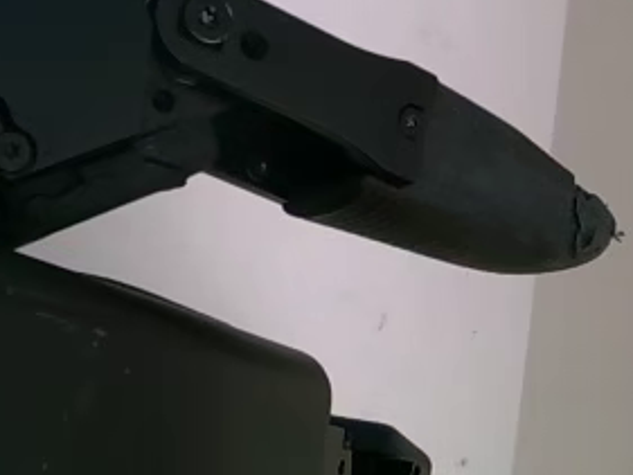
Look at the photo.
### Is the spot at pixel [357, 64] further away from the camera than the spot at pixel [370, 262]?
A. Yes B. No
B

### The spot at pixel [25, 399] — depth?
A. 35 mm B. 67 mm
B

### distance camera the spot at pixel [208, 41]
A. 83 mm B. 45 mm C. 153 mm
A

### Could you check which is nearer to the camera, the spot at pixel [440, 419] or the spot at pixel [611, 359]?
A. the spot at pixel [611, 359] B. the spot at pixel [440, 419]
B

